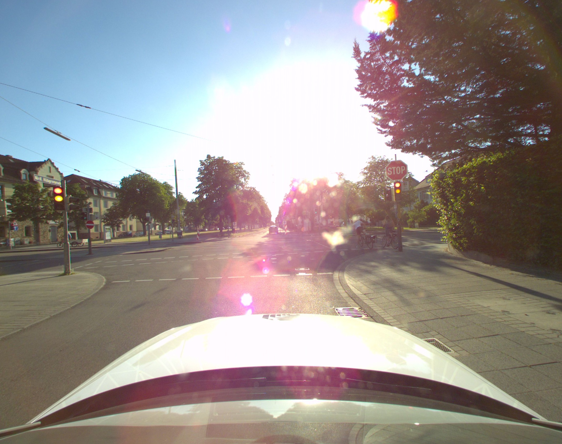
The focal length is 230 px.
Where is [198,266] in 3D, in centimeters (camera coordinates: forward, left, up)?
(904, 329, -176)

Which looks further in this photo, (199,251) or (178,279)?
(199,251)

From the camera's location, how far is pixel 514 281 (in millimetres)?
4745

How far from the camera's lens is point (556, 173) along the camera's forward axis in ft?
15.5

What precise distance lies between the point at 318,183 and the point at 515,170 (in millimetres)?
28826

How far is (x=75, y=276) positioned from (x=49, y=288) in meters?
2.15

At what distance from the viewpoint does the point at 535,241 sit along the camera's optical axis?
5372 mm

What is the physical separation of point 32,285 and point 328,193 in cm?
3007

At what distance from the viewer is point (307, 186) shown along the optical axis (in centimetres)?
3798

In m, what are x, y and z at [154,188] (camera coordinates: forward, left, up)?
(56.98, 31.41, 8.18)

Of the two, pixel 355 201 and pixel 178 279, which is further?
pixel 355 201

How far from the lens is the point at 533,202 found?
523 centimetres

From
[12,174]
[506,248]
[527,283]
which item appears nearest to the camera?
[527,283]

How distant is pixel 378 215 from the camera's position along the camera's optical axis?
57725 millimetres

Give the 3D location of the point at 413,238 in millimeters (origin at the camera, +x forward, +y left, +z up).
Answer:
(17276, -9836, -1199)

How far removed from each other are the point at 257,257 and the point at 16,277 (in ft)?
29.0

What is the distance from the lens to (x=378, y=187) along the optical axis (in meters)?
39.5

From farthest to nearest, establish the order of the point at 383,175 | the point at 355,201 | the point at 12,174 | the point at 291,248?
the point at 12,174 > the point at 355,201 > the point at 291,248 > the point at 383,175

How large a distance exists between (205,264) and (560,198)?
10.2 m

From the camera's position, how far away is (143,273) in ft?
26.3

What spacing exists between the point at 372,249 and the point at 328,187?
22599mm

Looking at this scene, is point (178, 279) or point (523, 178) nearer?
point (523, 178)

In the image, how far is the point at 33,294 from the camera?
536 cm
